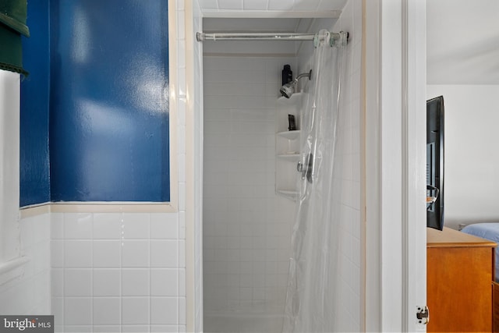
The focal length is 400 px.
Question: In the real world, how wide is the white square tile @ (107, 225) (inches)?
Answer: approx. 4.0 in

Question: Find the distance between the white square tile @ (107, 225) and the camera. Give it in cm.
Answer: approx. 149.8 cm

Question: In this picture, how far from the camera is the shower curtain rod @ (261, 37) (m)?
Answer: approx. 1.586 m

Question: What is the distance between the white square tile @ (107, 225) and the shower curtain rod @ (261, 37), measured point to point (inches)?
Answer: approx. 36.7 in

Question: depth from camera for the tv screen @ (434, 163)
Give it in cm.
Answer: approx. 166.0 cm

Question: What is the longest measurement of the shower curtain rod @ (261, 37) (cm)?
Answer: approx. 60.2 cm

